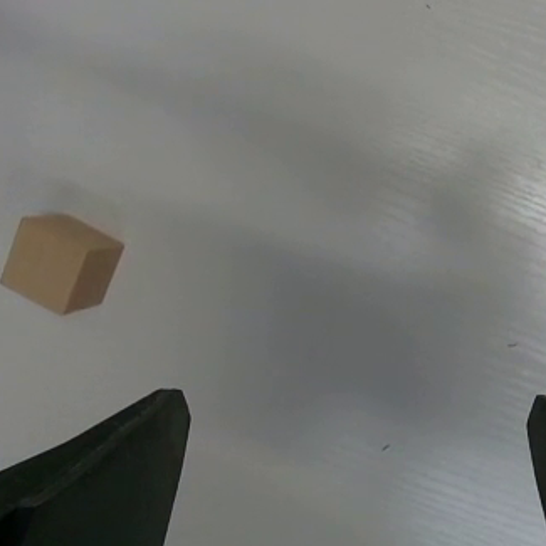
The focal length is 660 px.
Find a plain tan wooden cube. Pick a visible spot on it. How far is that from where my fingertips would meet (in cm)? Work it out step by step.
Where the fingertips would meet: pixel (352, 413), depth ≈ 14.9 cm
Plain tan wooden cube: pixel (63, 262), depth ≈ 25.3 cm
Ahead = object depth - fingertip depth = 25.3 - 14.9 = 10.4 cm
Right of the fingertips ≈ -11.3 cm
Down from the fingertips ≈ -4.2 cm
Distance = √(ahead² + right² + down²) = √(10.4² + (-11.3)² + (-4.2)²) = 15.9 cm
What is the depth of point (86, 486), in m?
0.10
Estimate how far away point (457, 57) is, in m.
0.25
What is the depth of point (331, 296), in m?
0.27
